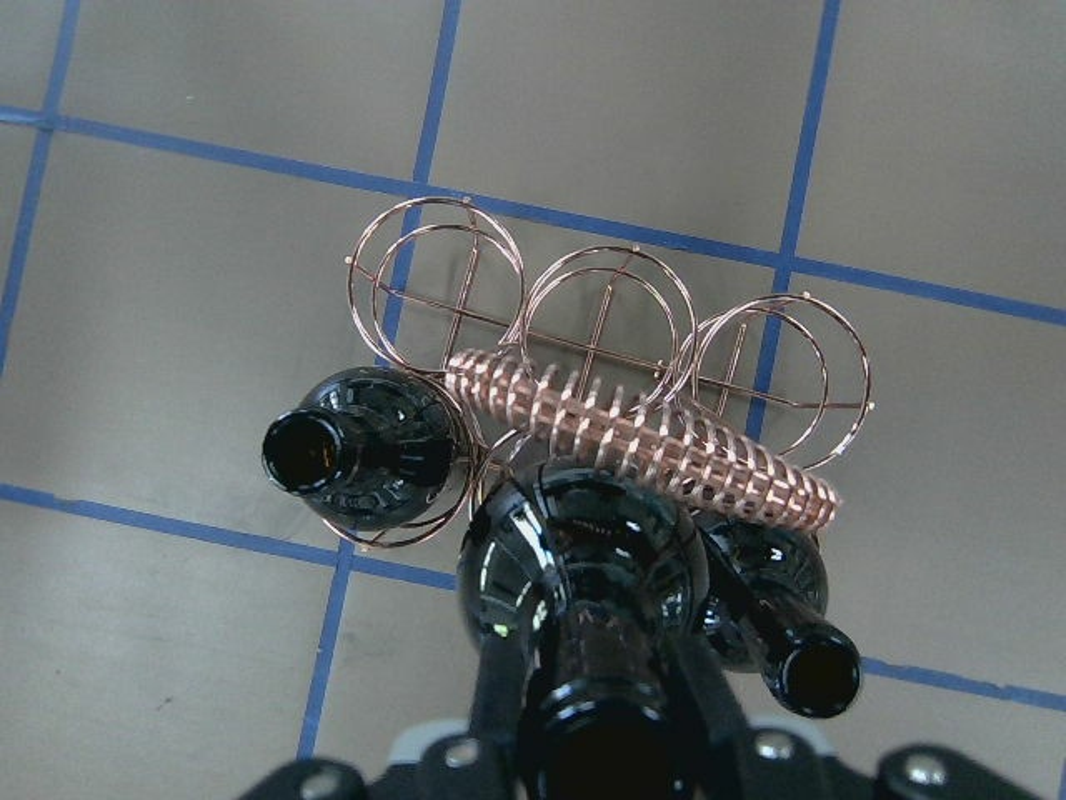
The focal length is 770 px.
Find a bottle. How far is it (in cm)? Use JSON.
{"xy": [368, 449], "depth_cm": 26.9}
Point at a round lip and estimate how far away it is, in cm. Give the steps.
Position in the image: (305, 415)
Opposite edges: (302, 410), (302, 494)
Size in the image = 494 − 410 = 84 px
True size ≈ 2.5 cm
Distance = focal length × true size ÷ size in the image = 770 × 2.5 ÷ 84 = 22.9 cm
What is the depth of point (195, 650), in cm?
49.0
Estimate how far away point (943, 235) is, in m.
0.49
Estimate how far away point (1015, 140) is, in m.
0.48
